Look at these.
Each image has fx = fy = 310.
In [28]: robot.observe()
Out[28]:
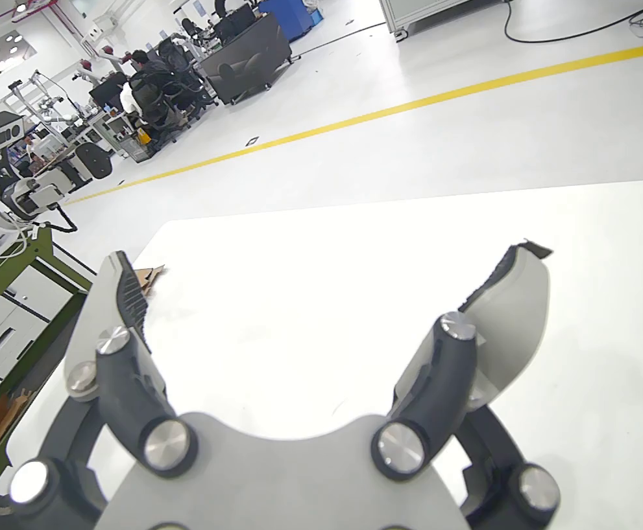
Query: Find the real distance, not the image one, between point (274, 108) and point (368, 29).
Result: around 1393 millimeters
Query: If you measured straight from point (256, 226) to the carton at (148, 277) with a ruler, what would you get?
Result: around 278 millimeters
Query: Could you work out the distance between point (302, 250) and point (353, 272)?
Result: around 109 millimeters
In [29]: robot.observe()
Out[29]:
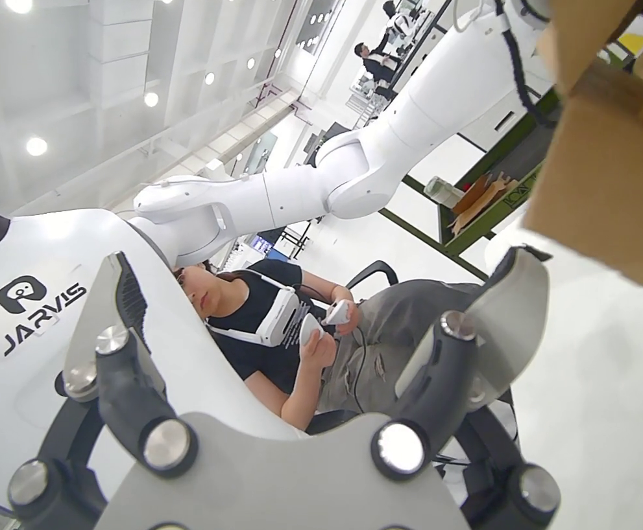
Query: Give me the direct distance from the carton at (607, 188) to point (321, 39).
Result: around 7110 millimeters
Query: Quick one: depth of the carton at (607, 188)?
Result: around 75 millimeters
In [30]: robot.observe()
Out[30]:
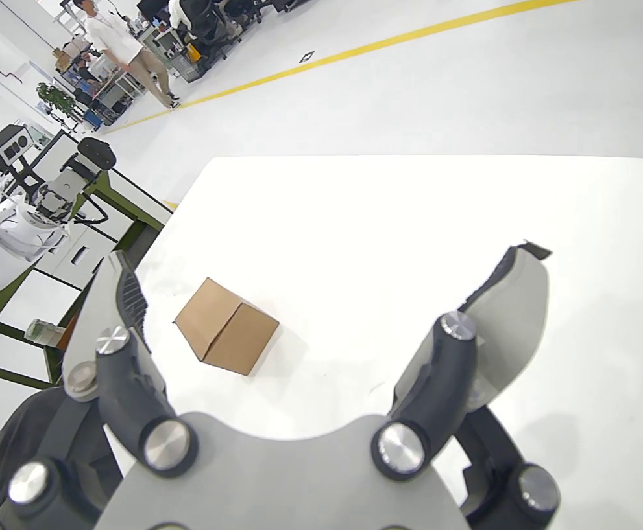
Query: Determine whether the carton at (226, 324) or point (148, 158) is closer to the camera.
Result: the carton at (226, 324)
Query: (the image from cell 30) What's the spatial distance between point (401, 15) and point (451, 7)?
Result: around 356 millimeters
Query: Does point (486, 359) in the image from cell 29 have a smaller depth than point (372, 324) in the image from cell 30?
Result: yes
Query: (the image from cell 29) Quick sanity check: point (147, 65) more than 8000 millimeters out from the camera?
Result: no
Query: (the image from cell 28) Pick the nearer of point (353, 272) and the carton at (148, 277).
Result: point (353, 272)
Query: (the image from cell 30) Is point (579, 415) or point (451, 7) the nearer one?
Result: point (579, 415)
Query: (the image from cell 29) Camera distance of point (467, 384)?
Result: around 71 millimeters
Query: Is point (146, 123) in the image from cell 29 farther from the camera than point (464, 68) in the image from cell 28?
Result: yes
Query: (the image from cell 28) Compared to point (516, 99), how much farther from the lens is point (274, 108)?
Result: around 1503 millimeters
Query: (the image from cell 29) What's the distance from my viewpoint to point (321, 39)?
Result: around 5615 millimeters
